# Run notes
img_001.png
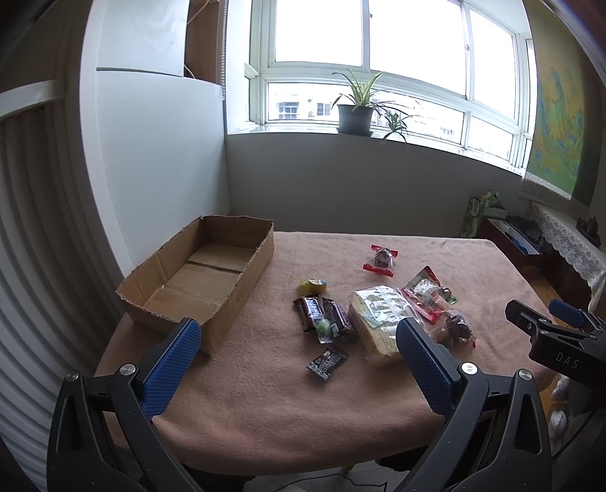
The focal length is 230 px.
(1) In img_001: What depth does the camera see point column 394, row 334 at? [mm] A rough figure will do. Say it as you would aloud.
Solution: two hundred forty-one millimetres
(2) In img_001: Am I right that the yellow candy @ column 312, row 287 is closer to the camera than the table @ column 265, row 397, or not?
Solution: no
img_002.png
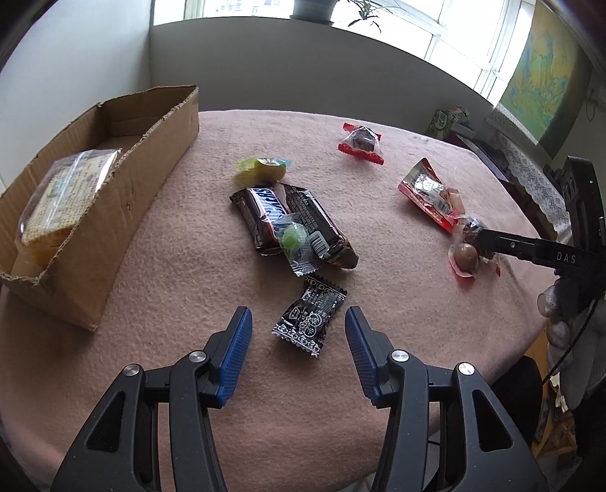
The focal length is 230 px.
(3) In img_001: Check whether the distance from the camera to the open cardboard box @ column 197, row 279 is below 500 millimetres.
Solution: yes
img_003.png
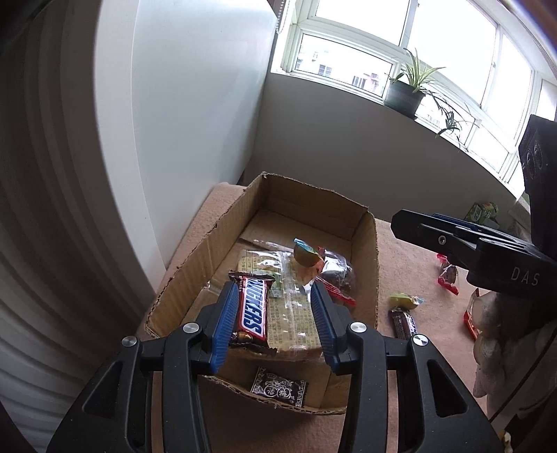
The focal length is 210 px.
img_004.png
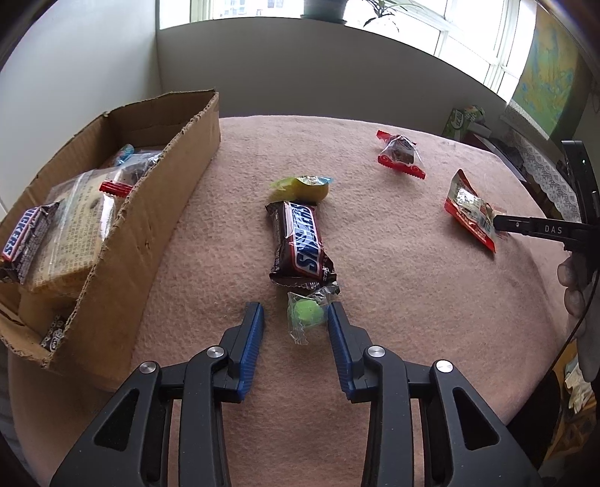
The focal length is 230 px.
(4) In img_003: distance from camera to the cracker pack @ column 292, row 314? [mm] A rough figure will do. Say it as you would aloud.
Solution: one hundred seventy-two millimetres
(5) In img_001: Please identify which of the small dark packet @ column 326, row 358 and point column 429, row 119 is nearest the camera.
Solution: the small dark packet @ column 326, row 358
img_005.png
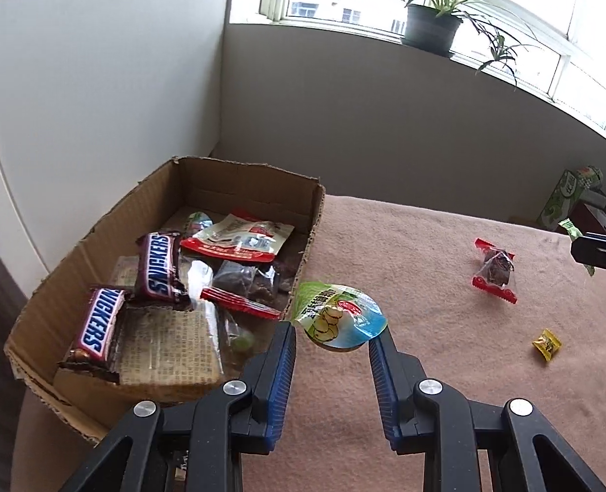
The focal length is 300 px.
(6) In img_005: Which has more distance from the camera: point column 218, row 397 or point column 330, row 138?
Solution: point column 330, row 138
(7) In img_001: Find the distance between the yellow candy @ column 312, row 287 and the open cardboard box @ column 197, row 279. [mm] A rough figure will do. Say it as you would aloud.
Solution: one hundred ninety-four millimetres
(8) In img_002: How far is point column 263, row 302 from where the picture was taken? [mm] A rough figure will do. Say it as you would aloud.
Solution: one hundred thirty-five millimetres
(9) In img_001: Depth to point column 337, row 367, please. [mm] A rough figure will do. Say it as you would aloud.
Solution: two hundred forty-eight millimetres
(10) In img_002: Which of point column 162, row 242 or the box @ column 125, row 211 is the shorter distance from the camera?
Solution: the box @ column 125, row 211
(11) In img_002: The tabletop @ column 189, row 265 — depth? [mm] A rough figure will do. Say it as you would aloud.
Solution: one hundred forty millimetres
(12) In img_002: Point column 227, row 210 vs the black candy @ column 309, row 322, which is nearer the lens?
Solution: the black candy @ column 309, row 322
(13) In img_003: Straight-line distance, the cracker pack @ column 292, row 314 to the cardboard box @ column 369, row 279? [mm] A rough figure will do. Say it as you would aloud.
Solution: ninety-four millimetres
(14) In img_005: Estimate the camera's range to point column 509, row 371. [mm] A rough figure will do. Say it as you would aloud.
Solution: two hundred seven millimetres
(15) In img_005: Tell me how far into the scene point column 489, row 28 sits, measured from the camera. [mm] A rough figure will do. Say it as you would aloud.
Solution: four hundred fifty-six millimetres
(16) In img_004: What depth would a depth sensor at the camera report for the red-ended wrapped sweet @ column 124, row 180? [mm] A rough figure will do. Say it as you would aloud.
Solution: one hundred twenty-five millimetres
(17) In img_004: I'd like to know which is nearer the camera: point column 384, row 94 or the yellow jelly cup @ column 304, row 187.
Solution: the yellow jelly cup @ column 304, row 187
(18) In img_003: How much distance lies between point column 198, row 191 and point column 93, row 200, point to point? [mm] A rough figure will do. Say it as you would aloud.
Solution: one hundred ninety-eight millimetres
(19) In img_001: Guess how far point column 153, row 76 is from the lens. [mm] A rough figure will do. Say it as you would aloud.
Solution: two hundred ninety-four millimetres
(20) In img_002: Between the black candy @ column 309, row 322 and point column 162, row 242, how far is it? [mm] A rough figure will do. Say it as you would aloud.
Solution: one hundred fourteen millimetres
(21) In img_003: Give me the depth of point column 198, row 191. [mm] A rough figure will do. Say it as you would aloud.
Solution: three hundred four millimetres
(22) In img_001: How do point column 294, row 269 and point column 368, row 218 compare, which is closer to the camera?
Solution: point column 294, row 269
